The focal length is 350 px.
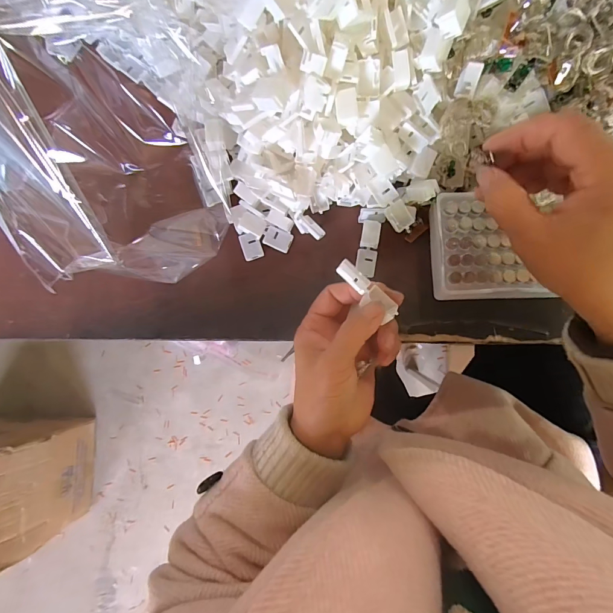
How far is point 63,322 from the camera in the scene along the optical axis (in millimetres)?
340

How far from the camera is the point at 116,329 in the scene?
0.352 metres

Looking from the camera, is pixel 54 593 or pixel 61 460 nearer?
pixel 61 460

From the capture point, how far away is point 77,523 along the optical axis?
112.3 centimetres

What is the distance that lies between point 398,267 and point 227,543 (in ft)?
0.940

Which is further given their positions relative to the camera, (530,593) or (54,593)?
(54,593)

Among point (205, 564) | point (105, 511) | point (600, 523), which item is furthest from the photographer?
point (105, 511)

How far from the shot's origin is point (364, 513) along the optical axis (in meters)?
0.231

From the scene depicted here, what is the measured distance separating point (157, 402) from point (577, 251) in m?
1.112

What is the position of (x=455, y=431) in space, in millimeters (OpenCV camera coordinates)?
(167, 140, 387)

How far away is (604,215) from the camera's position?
0.179 metres

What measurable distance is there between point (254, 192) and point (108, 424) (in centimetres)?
103.2

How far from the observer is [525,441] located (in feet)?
1.217

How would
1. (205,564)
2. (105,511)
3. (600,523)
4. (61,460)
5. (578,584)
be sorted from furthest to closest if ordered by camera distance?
1. (105,511)
2. (61,460)
3. (205,564)
4. (600,523)
5. (578,584)

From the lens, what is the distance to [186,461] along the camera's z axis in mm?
1038

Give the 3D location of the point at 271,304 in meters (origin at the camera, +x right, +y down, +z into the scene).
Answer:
(-0.035, -0.002, 0.347)

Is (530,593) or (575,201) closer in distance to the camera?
(530,593)

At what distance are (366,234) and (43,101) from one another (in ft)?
1.032

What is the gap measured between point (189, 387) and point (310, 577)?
94.7 cm

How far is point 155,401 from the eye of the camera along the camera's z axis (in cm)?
106.5

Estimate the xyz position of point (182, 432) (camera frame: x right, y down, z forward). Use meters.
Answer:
(-0.378, 0.383, 1.054)

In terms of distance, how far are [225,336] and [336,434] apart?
149 mm

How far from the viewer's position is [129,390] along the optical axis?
1067 millimetres
